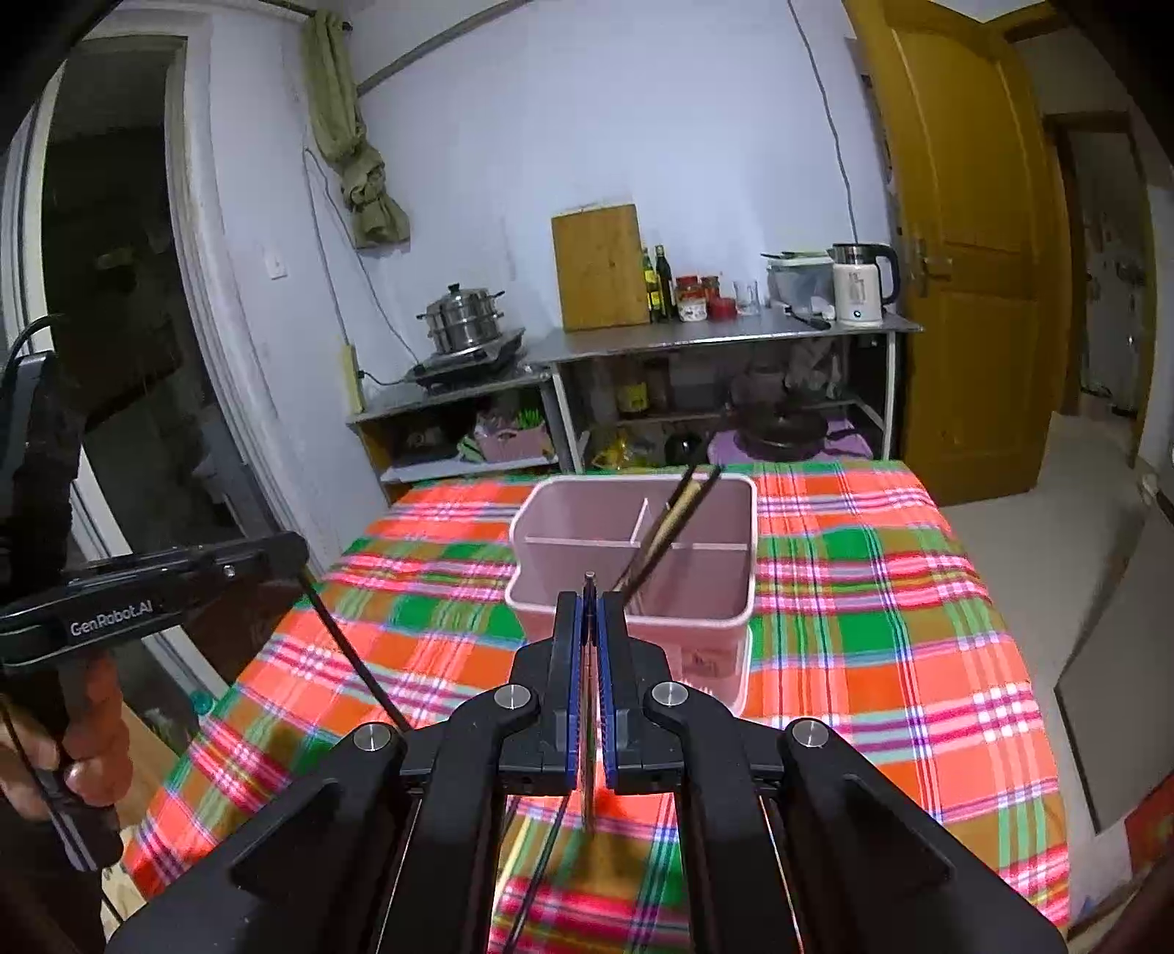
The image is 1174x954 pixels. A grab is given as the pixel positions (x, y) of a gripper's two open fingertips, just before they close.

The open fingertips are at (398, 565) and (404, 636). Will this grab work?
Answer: No

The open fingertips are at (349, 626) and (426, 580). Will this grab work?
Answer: No

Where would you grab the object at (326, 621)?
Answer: [[313, 654], [365, 625]]

